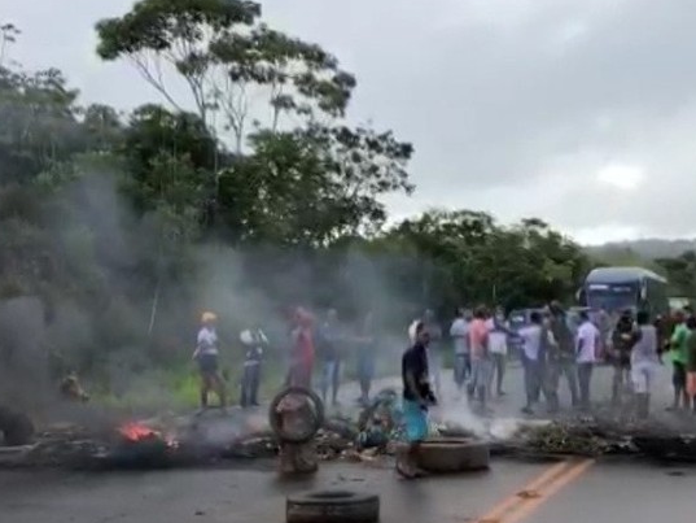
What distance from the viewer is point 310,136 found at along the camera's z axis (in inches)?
1844

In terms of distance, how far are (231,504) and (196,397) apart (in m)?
14.1

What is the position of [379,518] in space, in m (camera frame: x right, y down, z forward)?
(0.27, 2.16, 12.92)

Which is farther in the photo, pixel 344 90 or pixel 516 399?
pixel 344 90

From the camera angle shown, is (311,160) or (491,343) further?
(311,160)

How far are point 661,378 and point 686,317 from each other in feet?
42.8

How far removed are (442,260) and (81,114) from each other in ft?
86.1

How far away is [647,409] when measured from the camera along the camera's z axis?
23917 millimetres

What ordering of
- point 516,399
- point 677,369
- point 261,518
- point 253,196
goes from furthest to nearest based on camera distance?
point 253,196 > point 516,399 > point 677,369 > point 261,518

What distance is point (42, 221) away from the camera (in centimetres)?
2846

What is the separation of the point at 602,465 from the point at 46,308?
12.5 meters

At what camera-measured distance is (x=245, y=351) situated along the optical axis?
86.3ft

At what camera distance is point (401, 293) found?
51.9 metres

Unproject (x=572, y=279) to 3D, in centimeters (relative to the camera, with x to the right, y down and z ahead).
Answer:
(1125, 93, 7583)

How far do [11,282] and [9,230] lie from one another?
3.73ft

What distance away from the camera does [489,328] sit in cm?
2725

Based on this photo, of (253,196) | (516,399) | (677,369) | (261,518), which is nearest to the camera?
(261,518)

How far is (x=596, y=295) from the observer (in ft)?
160

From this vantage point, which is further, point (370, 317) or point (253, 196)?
point (253, 196)

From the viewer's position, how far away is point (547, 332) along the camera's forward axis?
26469 mm

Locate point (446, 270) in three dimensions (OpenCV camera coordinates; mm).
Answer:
(3982, 371, 61523)

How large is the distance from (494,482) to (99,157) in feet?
65.1

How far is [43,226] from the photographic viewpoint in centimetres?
2844
